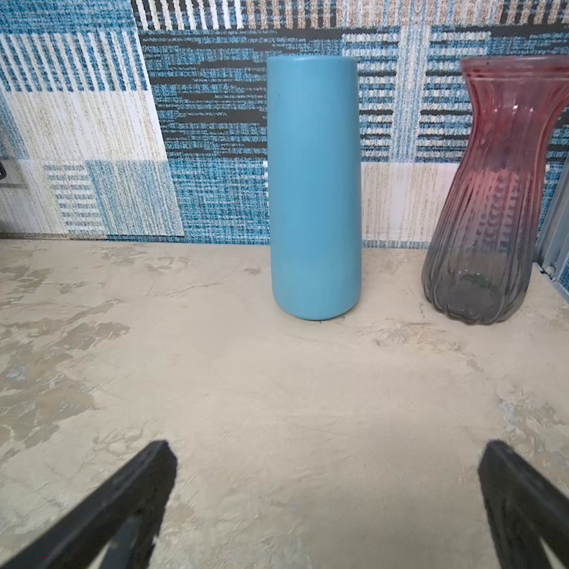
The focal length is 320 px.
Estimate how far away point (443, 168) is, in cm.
44.6
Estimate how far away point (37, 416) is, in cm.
24.7
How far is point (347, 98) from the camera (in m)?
0.249
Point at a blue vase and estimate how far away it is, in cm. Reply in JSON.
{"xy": [311, 84], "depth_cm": 23.4}
